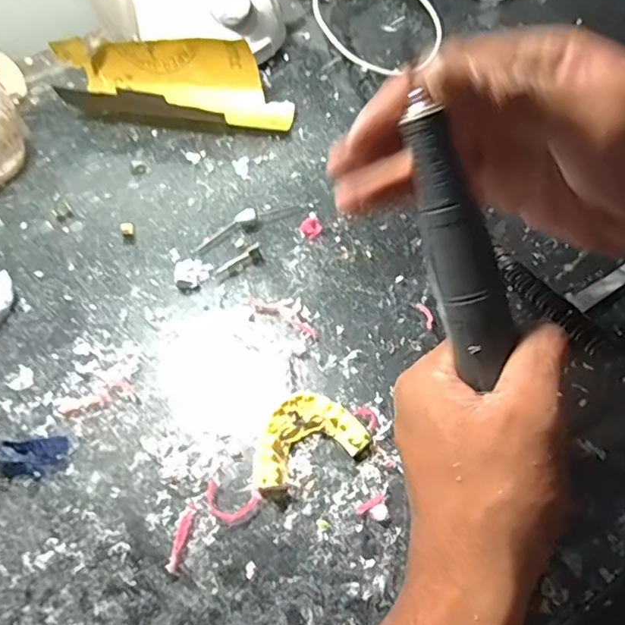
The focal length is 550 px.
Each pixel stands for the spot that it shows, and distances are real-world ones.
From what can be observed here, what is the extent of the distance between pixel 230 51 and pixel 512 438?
373 mm

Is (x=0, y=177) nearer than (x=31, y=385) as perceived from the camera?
No

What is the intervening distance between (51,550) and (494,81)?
294mm

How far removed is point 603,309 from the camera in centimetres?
33.1

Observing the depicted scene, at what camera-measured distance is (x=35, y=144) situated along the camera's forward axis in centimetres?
45.5

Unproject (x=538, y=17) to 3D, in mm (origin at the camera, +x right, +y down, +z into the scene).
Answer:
(200, -261, 492)

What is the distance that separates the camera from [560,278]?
0.342 metres

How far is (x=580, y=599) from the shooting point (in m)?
0.250

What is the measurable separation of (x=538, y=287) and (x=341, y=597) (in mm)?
187

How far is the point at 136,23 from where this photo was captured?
1.568 ft

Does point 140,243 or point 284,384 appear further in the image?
point 140,243

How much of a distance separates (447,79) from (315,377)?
0.181 meters

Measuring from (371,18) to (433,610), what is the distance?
1.635 feet

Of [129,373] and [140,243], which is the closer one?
[129,373]

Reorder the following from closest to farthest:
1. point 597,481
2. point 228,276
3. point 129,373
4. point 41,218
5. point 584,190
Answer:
point 584,190, point 597,481, point 129,373, point 228,276, point 41,218

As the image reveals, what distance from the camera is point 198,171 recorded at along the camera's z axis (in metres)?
0.425

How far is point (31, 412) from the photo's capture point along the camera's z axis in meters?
0.326

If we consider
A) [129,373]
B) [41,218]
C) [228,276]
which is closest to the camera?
[129,373]

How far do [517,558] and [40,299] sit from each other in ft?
1.058

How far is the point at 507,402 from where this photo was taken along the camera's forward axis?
205 mm

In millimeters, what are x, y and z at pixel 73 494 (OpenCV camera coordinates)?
(-127, 97, 298)

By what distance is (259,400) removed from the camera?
317mm

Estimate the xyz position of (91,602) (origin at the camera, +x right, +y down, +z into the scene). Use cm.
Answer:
(-10.6, 14.0, 26.8)
